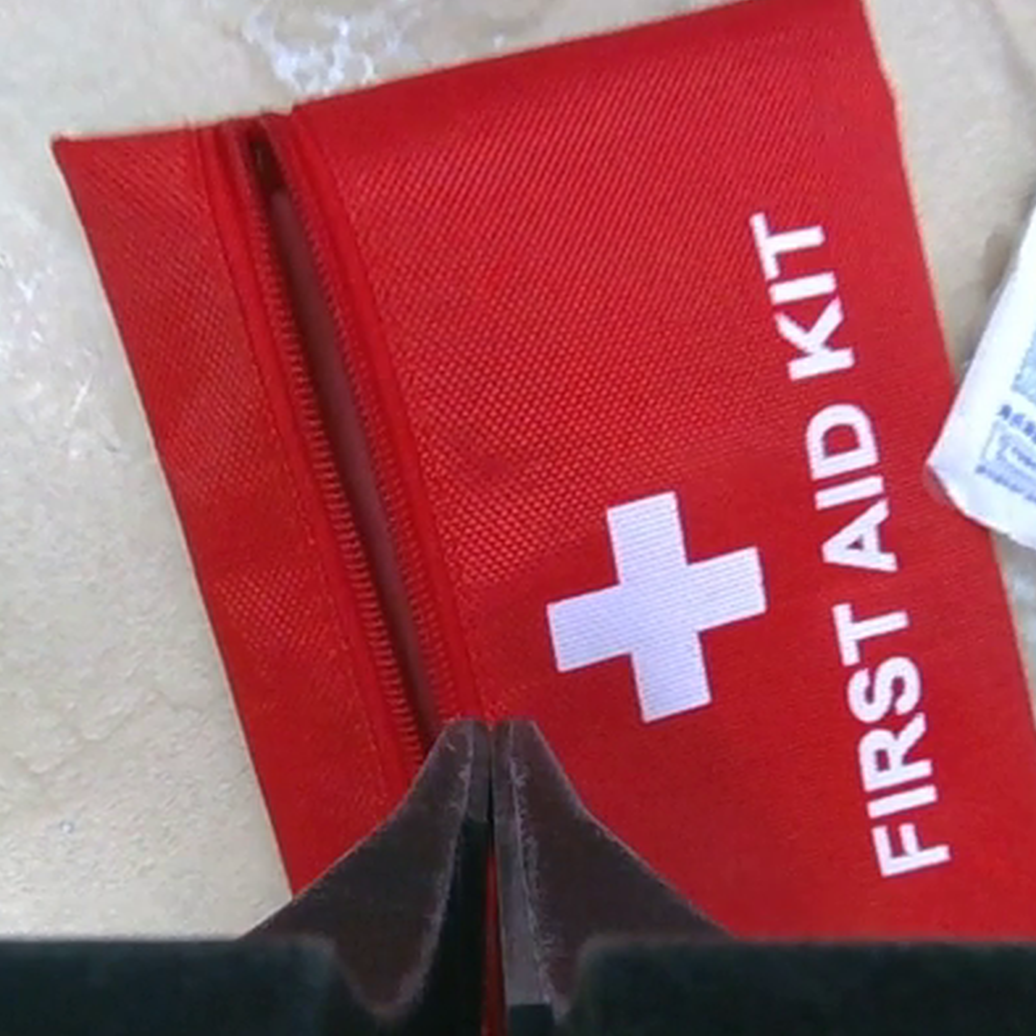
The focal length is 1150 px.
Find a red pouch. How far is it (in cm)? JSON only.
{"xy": [524, 308], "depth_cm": 17.2}
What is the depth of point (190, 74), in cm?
18.2
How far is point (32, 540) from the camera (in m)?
0.181
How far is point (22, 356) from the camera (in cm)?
17.9
